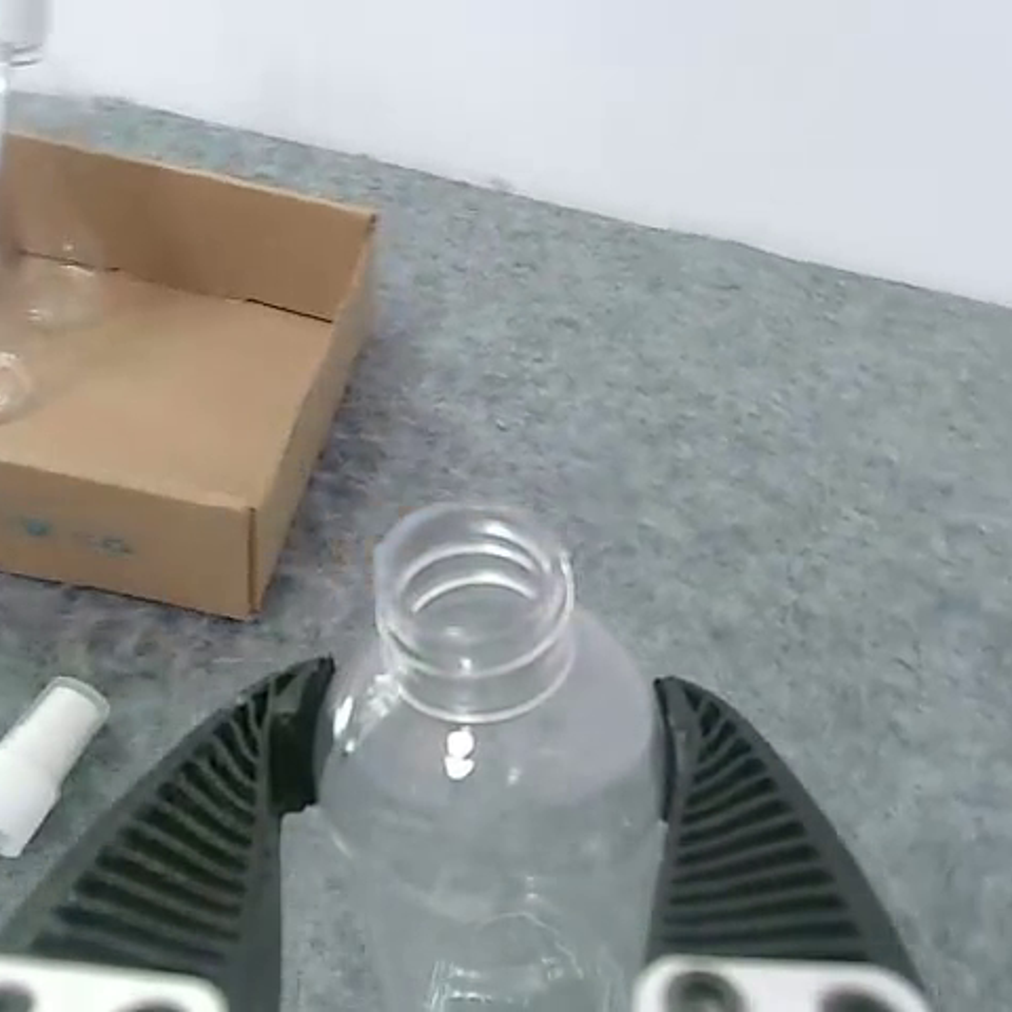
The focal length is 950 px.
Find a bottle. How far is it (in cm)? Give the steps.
Location: (492, 770)
Edge pixels: (317, 757), (658, 757)
Apparent size = 658 − 317 = 341 px
Physical size ≈ 4.1 cm
Depth = focal length × physical size / apparent size = 950 × 4.1 / 341 = 11.4 cm
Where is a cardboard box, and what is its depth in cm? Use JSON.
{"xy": [197, 325], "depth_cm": 38.8}
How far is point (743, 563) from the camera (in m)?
0.36
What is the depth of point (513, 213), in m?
0.50
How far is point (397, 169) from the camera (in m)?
0.51
